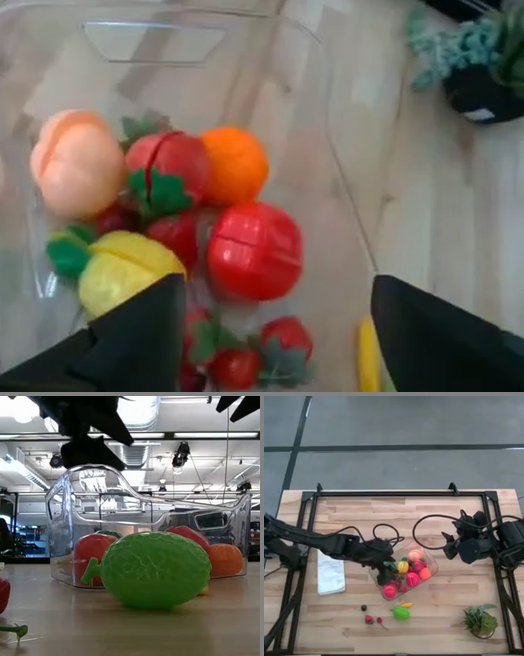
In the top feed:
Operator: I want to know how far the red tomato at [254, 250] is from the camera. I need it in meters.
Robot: Roughly 0.225 m.
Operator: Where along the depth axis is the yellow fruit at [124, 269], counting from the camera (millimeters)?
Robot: Roughly 204 mm.
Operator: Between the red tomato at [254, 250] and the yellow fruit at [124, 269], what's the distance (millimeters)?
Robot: Roughly 66 mm.
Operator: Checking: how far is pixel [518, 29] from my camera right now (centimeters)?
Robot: Roughly 36.1 cm.
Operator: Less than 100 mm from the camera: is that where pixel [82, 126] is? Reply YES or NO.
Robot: NO.
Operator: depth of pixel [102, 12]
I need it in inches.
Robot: Roughly 12.9 in.
